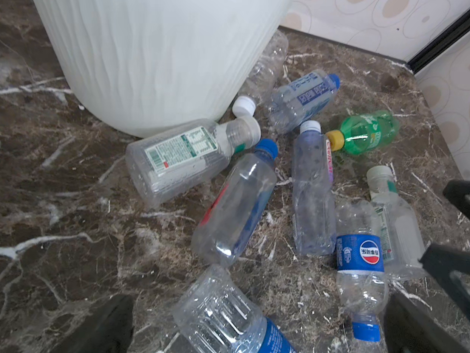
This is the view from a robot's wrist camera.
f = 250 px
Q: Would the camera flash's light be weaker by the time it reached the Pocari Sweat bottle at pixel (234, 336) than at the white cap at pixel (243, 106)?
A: no
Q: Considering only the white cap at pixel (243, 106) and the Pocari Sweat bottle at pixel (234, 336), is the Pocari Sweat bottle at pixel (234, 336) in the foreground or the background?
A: the foreground
